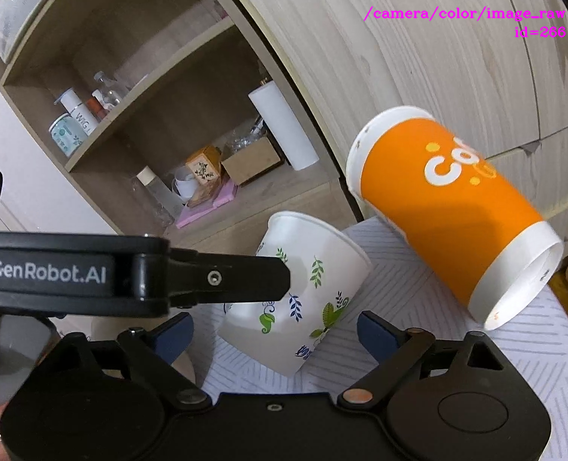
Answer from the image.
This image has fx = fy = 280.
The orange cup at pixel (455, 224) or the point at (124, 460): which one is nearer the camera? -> the point at (124, 460)
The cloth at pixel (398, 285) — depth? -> roughly 163 mm
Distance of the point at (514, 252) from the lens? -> roughly 82 mm
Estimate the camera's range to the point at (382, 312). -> roughly 155 mm
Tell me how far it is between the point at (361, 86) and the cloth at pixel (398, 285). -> roughly 275 mm
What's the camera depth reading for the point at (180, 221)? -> roughly 637 mm
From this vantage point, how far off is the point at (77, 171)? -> roughly 488 mm
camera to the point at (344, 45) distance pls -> roughly 289 mm
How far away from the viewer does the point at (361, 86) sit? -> roughly 323 mm
